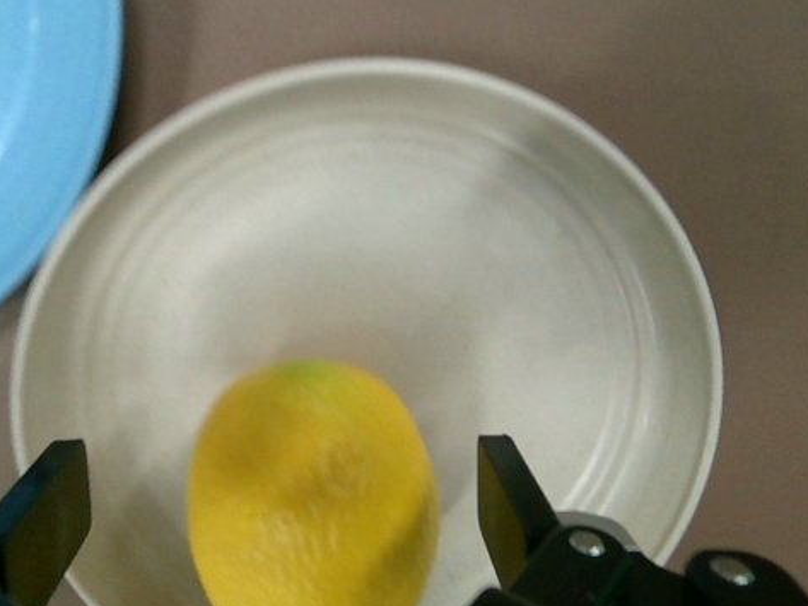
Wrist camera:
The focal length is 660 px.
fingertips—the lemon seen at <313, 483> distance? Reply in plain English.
It measures 2.0 centimeters.
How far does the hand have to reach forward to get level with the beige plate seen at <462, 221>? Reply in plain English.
About 1.6 centimeters.
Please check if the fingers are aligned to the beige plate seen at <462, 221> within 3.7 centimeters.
no
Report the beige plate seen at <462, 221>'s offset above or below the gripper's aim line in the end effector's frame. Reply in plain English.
It's 5.4 centimeters up in the gripper's frame.
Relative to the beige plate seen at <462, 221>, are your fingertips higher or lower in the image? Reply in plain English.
In the image, the fingertips appear lower than the beige plate seen at <462, 221>.
